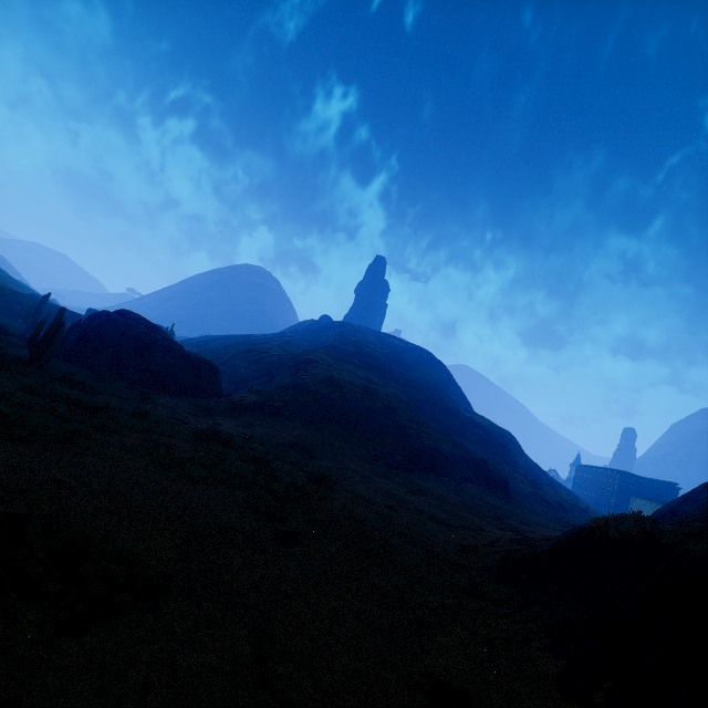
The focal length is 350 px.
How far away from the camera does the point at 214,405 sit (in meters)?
24.6

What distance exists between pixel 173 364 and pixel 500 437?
166ft

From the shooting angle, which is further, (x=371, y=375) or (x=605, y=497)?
(x=605, y=497)

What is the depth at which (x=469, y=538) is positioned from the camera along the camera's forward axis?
36.8 feet

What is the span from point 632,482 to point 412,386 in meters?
54.9

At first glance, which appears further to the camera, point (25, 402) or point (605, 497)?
point (605, 497)

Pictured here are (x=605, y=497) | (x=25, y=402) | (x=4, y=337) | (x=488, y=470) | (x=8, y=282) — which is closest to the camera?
(x=25, y=402)

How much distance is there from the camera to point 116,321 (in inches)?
1017

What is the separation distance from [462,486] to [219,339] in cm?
5946

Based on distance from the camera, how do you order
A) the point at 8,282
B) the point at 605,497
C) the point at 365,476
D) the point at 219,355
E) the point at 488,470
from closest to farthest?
the point at 365,476 < the point at 488,470 < the point at 219,355 < the point at 8,282 < the point at 605,497

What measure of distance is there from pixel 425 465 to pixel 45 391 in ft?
83.8

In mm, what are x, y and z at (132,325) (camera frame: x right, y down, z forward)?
(-16349, -2079, 26094)

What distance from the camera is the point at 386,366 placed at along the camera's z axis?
6216cm

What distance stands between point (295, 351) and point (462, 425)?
100ft

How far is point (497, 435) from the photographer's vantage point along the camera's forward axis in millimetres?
57938

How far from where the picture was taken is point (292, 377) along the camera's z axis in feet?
124

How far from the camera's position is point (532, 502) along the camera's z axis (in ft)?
135

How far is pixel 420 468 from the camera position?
95.3 ft

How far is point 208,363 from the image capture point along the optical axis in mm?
27219

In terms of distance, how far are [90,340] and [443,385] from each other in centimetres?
5666

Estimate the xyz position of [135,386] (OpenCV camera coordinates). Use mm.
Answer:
(-14244, 2128, 23078)

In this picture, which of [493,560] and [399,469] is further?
[399,469]

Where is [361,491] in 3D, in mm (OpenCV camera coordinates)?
(289, 5535, 14227)
